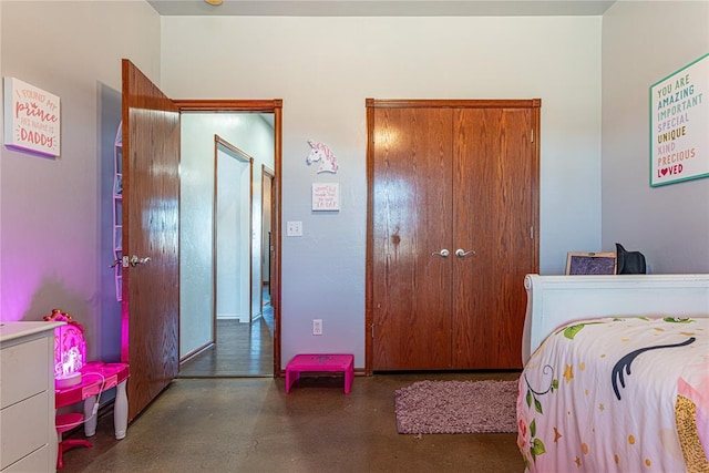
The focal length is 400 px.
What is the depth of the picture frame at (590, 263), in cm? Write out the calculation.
Opposite edges: (566, 264), (616, 264)
True span ≈ 33.4 cm
Span in pixels = 616 - 566 = 50 px
Distance from the camera = focal length · true span / span in pixels = 400 · 33.4 / 50 = 267.2 cm
